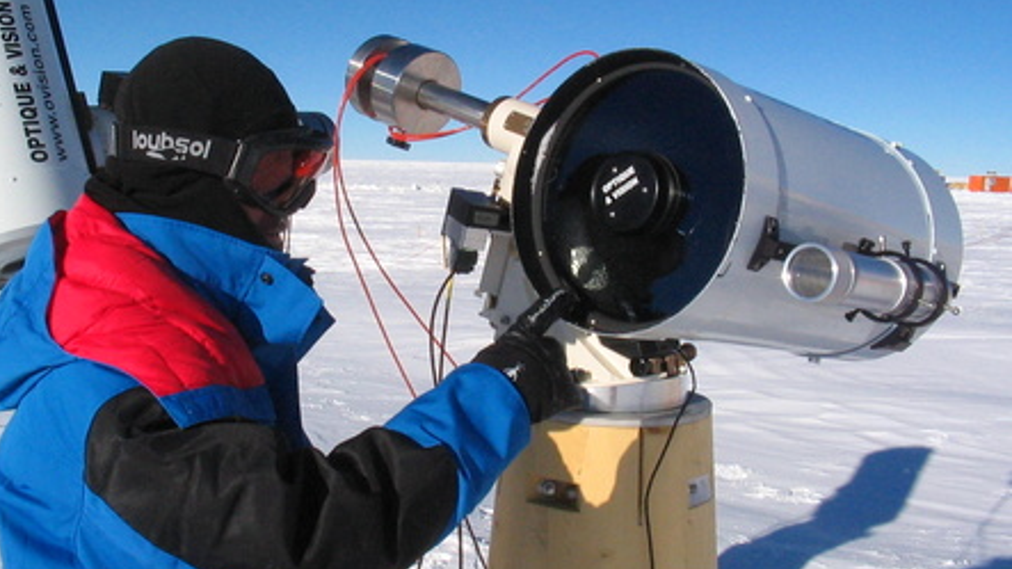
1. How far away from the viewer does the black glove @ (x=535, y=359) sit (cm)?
~172.7 cm
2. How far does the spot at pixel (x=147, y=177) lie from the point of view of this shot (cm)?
~169.1 cm
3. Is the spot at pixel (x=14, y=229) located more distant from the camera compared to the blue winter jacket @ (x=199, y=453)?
Yes
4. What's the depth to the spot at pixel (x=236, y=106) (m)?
~1.714 m
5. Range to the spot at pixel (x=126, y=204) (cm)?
~168.7 cm
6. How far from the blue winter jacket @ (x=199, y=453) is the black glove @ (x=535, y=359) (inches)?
~21.4 in
